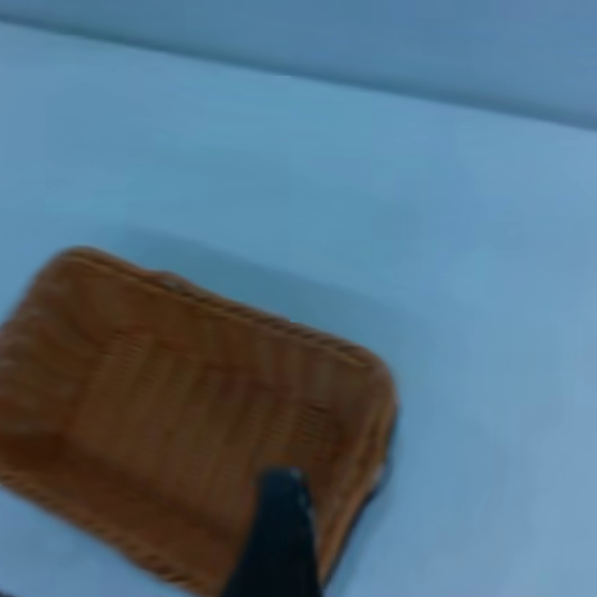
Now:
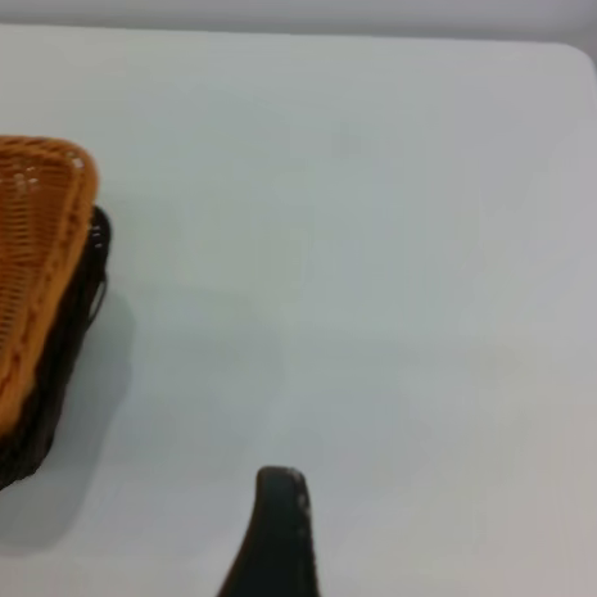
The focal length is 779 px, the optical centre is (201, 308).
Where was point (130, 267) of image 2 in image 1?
[406, 400]
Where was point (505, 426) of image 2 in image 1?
out of view
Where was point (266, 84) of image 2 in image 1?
[583, 212]
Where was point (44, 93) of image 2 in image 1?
[356, 187]
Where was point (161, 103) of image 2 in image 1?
[467, 218]
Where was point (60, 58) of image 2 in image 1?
[377, 146]
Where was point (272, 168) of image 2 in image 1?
[568, 319]
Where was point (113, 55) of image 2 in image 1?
[429, 151]
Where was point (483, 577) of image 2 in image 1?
out of view
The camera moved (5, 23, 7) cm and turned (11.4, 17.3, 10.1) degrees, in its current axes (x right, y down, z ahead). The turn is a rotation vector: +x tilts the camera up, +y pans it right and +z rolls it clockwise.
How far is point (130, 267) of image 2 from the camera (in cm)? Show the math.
Match in image 1: (406, 400)
Lens distortion: small
With the camera's turn undone = (406, 400) rotated by (-11.4, -17.3, -10.1) degrees = (197, 540)
Parallax in y = 540 - 267 = 273 px
Pixels from centre = 540 - 308 = 232 px
Depth = (focal length · move down - pixels from centre · move ahead) / parallax = (779 · 23 - 232 · 7) / 273 = (17917 - 1624) / 273 = 16293 / 273 = 59.7 cm
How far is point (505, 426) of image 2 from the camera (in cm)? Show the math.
Match in image 1: out of view, so can't triangulate
Depth ≈ 51.7 cm
